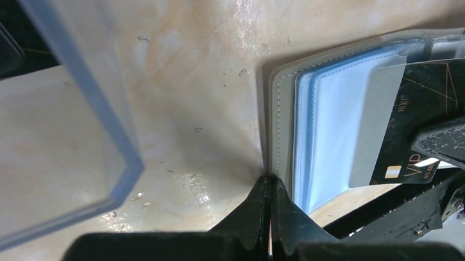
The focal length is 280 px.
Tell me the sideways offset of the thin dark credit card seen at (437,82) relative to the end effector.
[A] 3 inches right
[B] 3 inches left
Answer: A
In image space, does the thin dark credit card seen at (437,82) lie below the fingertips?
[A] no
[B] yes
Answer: A
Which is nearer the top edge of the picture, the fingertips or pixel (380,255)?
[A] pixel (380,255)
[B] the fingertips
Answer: B
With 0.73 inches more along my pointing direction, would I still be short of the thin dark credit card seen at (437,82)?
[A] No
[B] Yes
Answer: B
